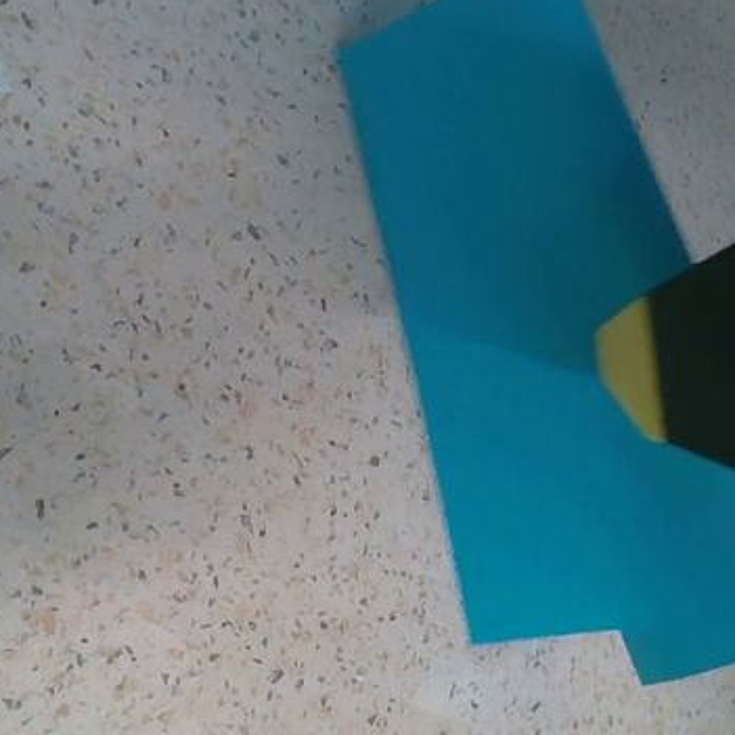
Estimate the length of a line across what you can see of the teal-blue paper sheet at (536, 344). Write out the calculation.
Real size ~ 20.7 cm
Endpoints: (400, 21), (678, 677)
Size in the image = sqrt((678 - 400)**2 + (677 - 21)**2) = 712 px
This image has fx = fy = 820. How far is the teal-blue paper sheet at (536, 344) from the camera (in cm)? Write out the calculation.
Distance from the camera = focal length * real size / size in the image = 820 * 20.7 / 712 = 23.8 cm
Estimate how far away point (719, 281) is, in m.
0.172
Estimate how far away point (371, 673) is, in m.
0.237
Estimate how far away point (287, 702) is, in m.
0.217
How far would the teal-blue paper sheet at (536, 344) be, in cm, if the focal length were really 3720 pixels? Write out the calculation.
Distance from the camera = focal length * real size / size in the image = 3720 * 20.7 / 712 = 108.2 cm
